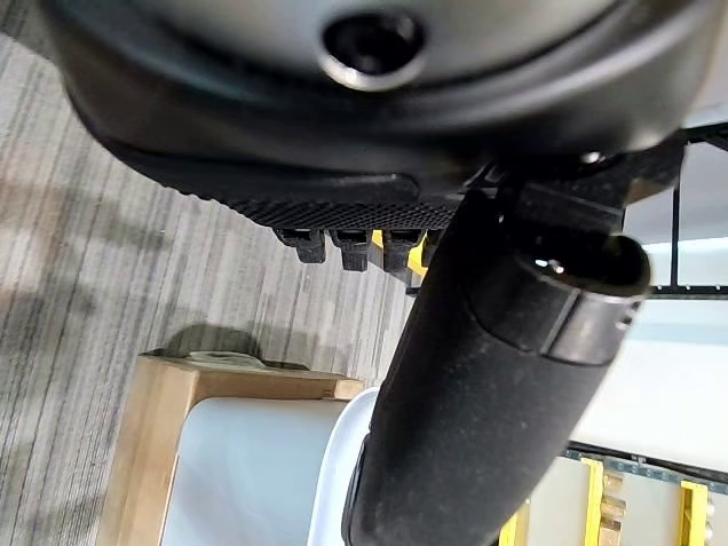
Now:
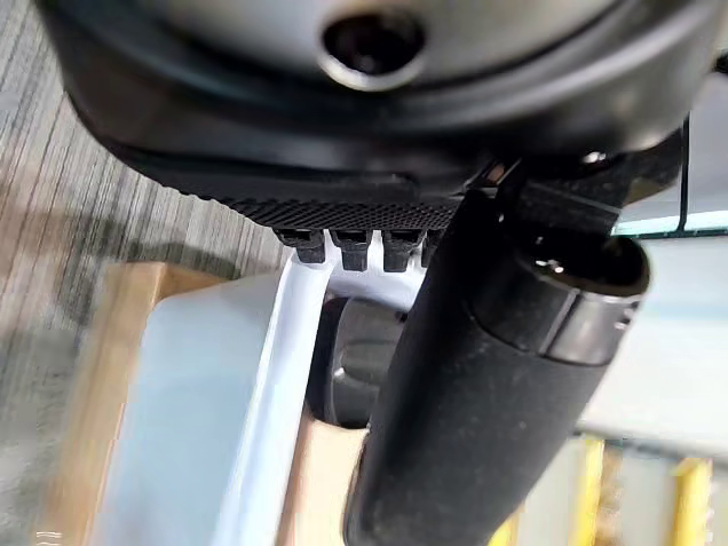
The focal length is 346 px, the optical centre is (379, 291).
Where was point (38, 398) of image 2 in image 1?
[80, 487]
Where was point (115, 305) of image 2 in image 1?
[149, 401]
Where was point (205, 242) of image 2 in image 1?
[224, 317]
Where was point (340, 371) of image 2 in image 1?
hidden
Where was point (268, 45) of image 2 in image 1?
on the gripper
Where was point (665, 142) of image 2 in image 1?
on the gripper
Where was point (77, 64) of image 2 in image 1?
on the gripper
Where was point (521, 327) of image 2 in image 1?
on the gripper
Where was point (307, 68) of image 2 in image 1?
on the gripper
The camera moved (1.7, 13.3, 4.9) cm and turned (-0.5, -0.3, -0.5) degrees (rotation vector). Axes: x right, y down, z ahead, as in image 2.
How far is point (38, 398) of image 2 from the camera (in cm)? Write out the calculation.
Same point in image 1: (80, 487)
Lens distortion: small
Corrected for the turn = (80, 487) rotated by (0.5, 0.3, 0.5) degrees = (83, 480)
Disparity in y = 480 − 398 = 82 px
Pixels from centre = 480 − 291 = 189 px
Depth = (focal length × move down − pixels from centre × move ahead) ÷ disparity = (346 × 13.3 − 189 × 4.9) ÷ 82 = (4601.8 − 926.1) ÷ 82 = 3675.7 ÷ 82 = 44.8 cm
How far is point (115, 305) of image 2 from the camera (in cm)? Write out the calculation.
Same point in image 1: (149, 401)
Lens distortion: small
Corrected for the turn = (149, 401) rotated by (0.5, 0.3, 0.5) degrees = (151, 395)
Disparity in y = 395 − 305 = 90 px
Pixels from centre = 395 − 291 = 104 px
Depth = (focal length × move down − pixels from centre × move ahead) ÷ disparity = (346 × 13.3 − 104 × 4.9) ÷ 90 = (4601.8 − 509.6) ÷ 90 = 4092.2 ÷ 90 = 45.5 cm
